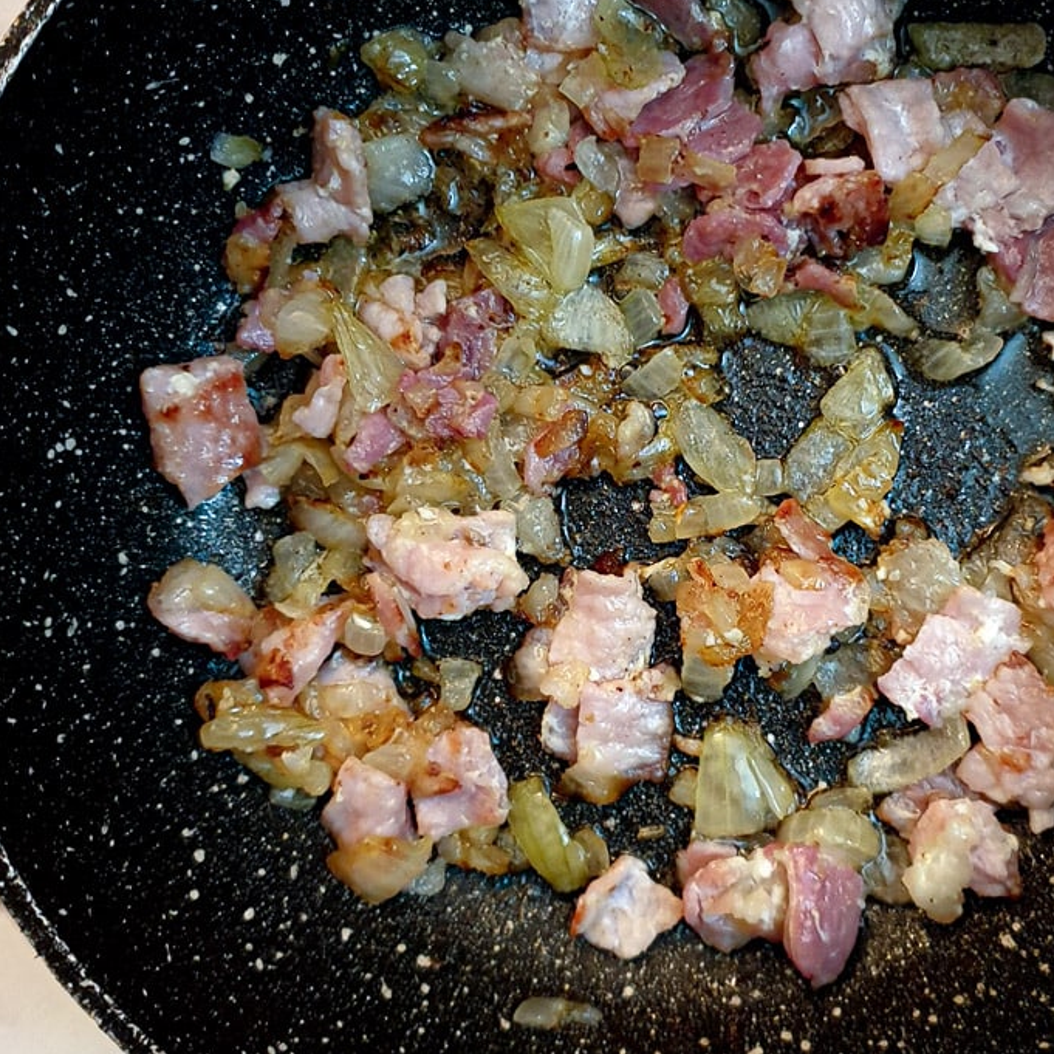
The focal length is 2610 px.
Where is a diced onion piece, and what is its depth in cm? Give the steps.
Pixel: (977, 45)
Edge pixels: (909, 45), (1045, 45)
Size in the image = 1045 - 909 = 136 px
Real size: about 2.4 cm
Depth = focal length * real size / size in the image = 2610 * 2.4 / 136 = 46.1 cm
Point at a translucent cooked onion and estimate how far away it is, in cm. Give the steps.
Pixel: (912, 757)
Edge pixels: (852, 780), (972, 734)
Size in the image = sqrt((972 - 852)^2 + (780 - 734)^2) = 129 px
Real size: about 2.3 cm
Depth = focal length * real size / size in the image = 2610 * 2.3 / 129 = 46.5 cm
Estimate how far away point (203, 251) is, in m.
0.466
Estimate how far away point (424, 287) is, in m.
0.466
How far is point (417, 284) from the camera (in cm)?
46.6
